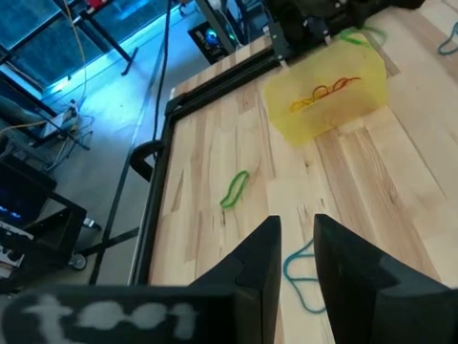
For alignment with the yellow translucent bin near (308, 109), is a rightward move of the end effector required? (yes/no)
Yes
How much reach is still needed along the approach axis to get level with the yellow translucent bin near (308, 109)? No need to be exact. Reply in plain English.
The gripper's remaining advance to be level with the yellow translucent bin near (308, 109) is 37 centimetres.
